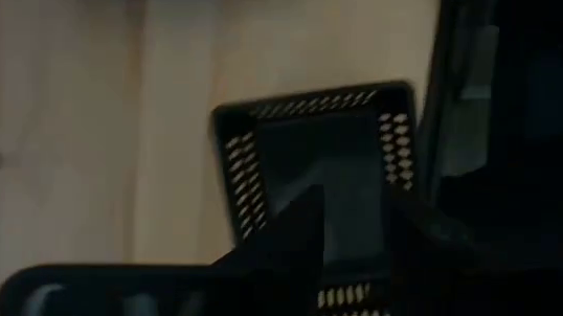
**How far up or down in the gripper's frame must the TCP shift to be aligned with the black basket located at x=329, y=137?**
down 2.6cm

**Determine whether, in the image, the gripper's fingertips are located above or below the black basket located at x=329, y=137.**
below

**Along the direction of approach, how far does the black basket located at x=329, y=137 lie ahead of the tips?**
about 13.7cm

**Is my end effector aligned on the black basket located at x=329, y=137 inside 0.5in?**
no

